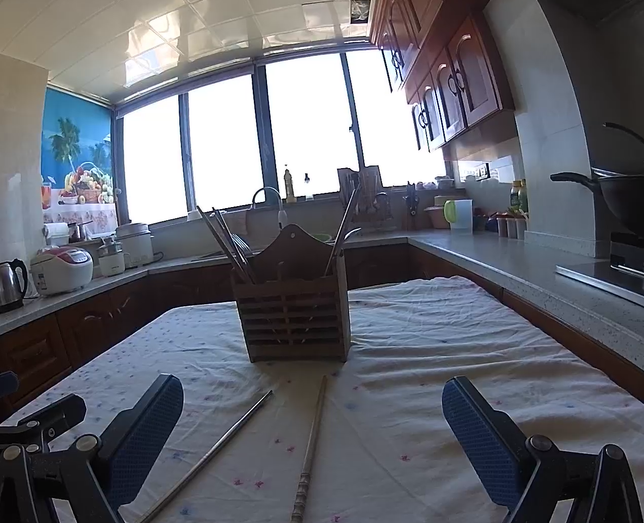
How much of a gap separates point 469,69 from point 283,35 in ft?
4.868

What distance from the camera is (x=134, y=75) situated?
1.821m

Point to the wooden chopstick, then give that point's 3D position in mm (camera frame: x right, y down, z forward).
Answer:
(306, 466), at (-11, 162, 210)

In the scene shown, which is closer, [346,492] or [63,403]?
[63,403]

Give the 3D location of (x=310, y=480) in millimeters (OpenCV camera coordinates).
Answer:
(-7, 165, 194)

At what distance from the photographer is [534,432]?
18.6 cm

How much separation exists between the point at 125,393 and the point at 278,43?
2.453m

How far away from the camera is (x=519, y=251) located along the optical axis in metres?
0.750

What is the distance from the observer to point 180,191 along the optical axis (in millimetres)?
2264

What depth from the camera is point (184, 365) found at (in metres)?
0.425

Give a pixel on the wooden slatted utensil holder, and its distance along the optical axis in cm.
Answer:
(297, 313), 40.2 cm

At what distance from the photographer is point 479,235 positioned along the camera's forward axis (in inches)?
49.10

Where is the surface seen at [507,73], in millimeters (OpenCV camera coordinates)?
(634, -657, 783)

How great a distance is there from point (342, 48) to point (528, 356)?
8.052ft

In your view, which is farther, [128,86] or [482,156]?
[128,86]

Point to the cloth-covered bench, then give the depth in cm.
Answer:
(481, 344), 37.5 cm

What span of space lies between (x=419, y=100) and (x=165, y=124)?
6.438ft

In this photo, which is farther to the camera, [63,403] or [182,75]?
[182,75]

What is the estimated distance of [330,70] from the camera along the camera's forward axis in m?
2.085

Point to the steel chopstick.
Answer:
(202,460)

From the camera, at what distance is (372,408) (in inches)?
11.17
